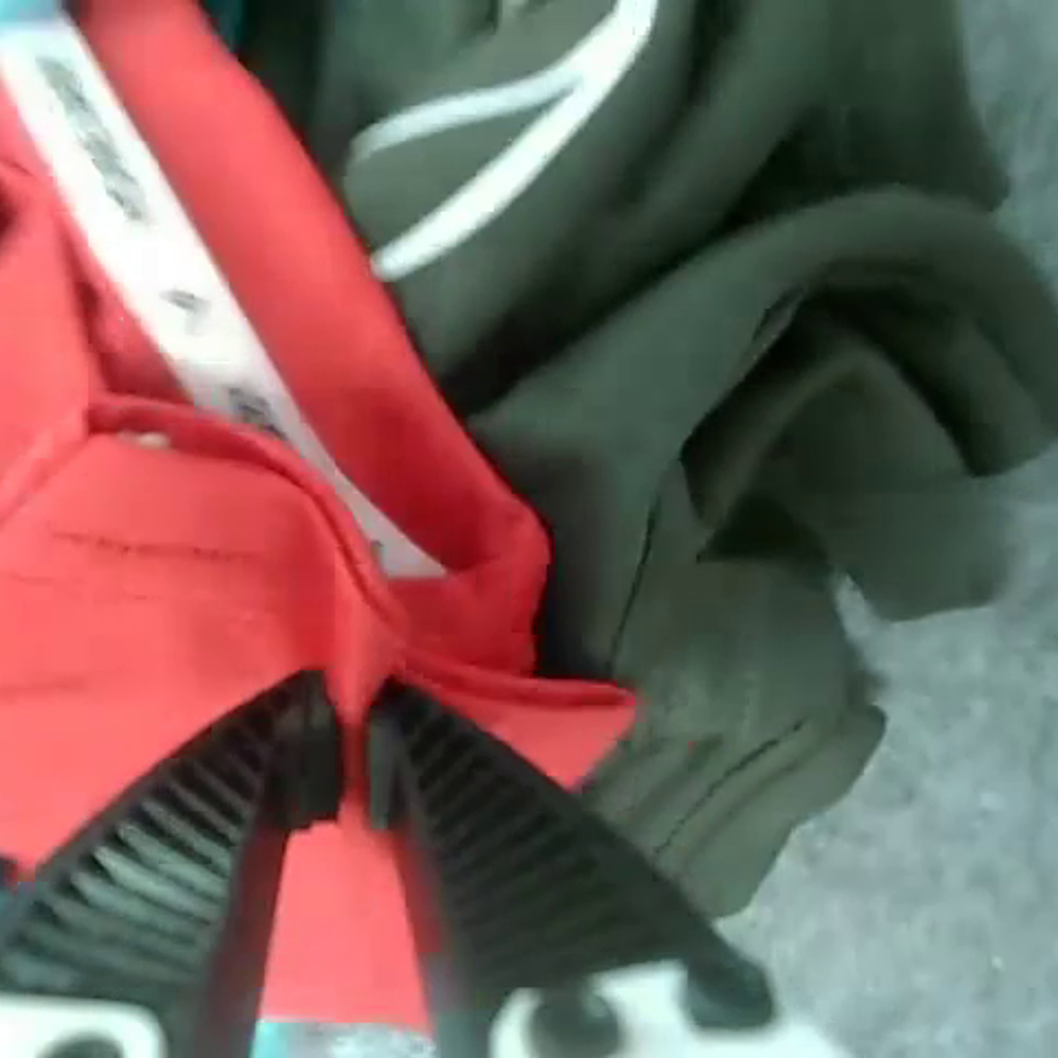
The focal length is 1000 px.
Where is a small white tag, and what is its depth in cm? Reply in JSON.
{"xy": [137, 230], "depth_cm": 15.8}
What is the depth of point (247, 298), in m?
0.156
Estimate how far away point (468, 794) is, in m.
0.108
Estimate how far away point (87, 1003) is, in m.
0.077
